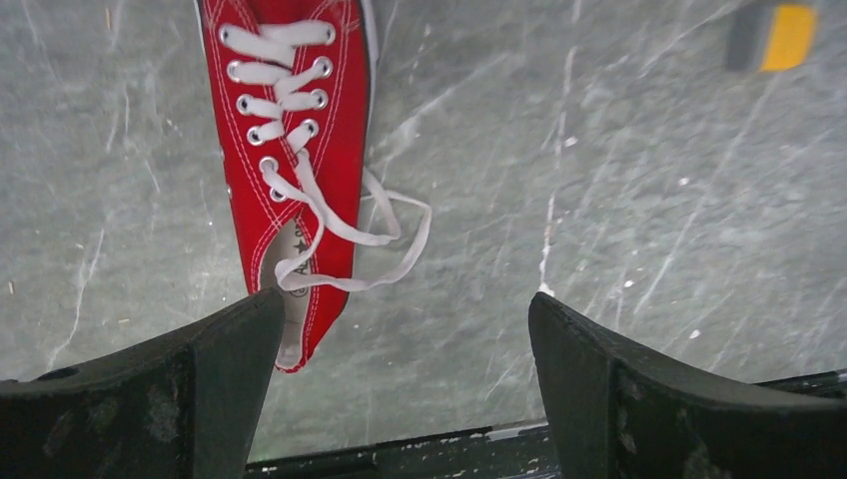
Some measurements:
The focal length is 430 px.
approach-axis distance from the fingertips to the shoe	13 cm.
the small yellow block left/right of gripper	Right.
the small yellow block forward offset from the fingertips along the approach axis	22 cm.
